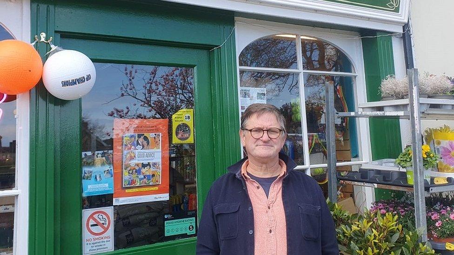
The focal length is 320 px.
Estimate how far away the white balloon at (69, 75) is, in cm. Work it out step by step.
Edge pixels: (42, 75), (96, 75)
Actual size: about 32.2 cm
Size in pixels = 96 - 42 = 54 px
Depth = focal length * actual size / size in pixels = 320 * 32.2 / 54 = 190.8 cm
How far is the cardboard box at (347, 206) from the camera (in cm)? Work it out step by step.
Edge pixels: (345, 198), (351, 214)
Actual size: about 17.0 cm
Size in pixels = sqrt((351 - 345)^2 + (214 - 198)^2) = 17 px
Depth = focal length * actual size / size in pixels = 320 * 17.0 / 17 = 320.0 cm
